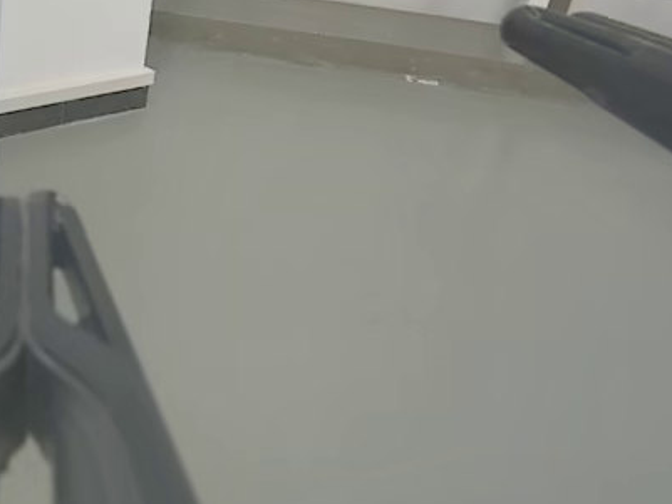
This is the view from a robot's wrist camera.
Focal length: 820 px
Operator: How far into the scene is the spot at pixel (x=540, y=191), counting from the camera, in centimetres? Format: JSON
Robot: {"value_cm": 141.2}
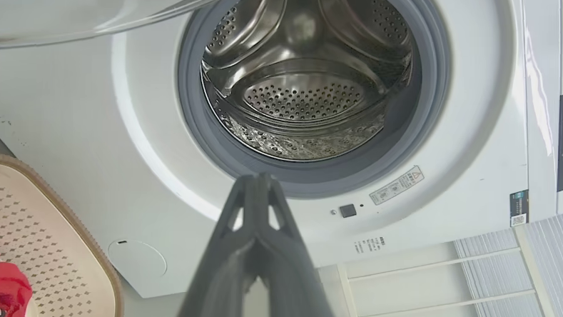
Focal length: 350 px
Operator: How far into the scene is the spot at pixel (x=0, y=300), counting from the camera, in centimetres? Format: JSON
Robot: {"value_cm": 42.1}
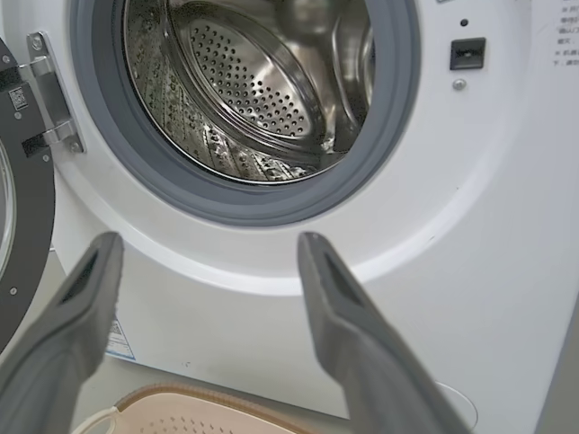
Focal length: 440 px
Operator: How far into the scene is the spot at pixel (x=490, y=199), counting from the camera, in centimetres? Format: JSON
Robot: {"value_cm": 39.2}
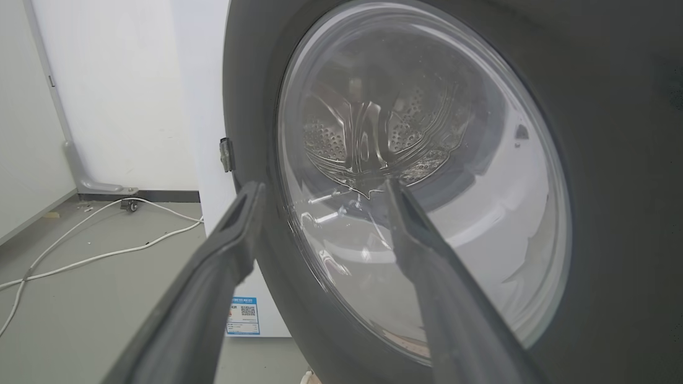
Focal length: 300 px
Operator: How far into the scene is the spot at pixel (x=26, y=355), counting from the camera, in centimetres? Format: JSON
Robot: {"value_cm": 61.1}
